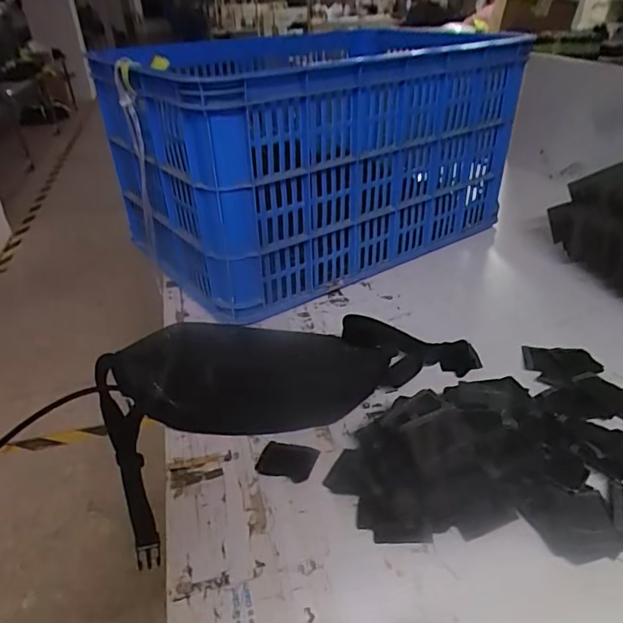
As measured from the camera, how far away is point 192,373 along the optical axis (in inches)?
20.81

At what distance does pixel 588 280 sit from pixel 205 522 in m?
0.67

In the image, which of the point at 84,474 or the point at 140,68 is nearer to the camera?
the point at 140,68

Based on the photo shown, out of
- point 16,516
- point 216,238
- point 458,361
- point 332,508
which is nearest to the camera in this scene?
point 332,508

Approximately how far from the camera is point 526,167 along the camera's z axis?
4.189 feet

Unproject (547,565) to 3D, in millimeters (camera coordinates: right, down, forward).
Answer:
(183, 197, 389)

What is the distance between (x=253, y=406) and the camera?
539mm

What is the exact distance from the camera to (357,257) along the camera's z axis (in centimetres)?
78.9

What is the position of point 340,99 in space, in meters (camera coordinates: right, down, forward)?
(0.035, -0.256, 0.624)

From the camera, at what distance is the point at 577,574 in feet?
1.26

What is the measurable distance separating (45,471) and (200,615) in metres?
1.38

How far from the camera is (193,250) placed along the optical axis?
0.73 m

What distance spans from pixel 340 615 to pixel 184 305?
0.52m

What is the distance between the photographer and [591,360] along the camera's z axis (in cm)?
61.0

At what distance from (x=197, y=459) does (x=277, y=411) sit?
9.3 cm

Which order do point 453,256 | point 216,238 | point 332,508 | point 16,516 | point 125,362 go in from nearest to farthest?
point 332,508
point 125,362
point 216,238
point 453,256
point 16,516

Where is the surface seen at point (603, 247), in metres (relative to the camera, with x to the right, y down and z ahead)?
(0.423, -0.093, 0.739)

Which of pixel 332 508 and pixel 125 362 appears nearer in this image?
pixel 332 508

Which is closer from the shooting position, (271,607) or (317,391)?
(271,607)

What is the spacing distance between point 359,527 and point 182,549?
14.9 centimetres

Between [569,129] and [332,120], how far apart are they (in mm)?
748

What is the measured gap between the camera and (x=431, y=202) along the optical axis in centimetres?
82.9

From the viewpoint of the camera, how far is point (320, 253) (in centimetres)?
73.2
